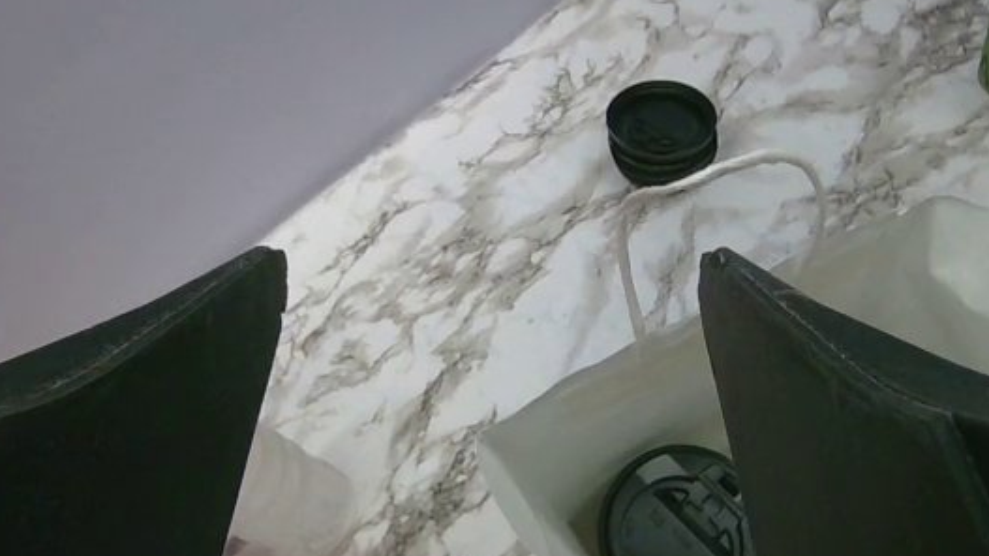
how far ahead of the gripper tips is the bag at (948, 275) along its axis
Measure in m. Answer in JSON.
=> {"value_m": 0.084}
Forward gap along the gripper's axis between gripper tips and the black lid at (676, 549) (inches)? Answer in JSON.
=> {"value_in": 0.3}
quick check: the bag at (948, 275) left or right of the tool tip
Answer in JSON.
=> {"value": "right"}
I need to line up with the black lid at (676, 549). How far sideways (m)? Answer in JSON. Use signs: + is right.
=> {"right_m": 0.083}
